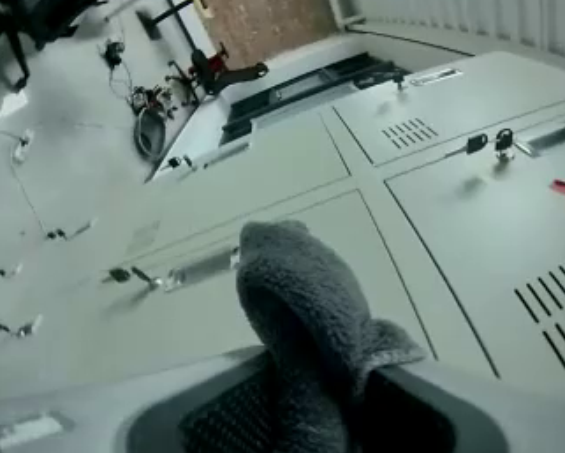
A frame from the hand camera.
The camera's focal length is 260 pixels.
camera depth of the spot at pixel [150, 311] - 29.4 centimetres
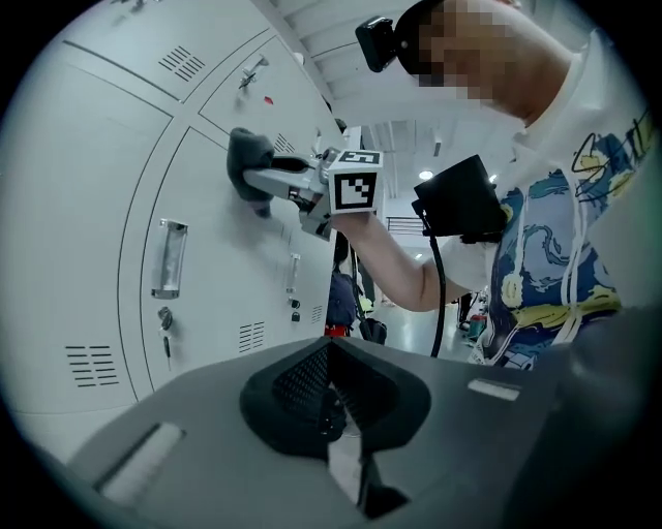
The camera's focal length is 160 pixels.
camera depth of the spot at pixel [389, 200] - 536.1 centimetres
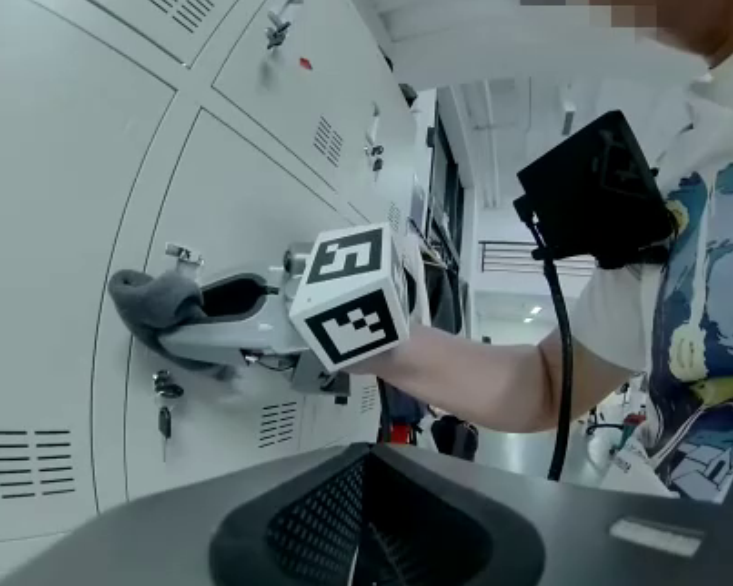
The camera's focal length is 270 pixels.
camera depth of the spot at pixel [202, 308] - 21.9 centimetres
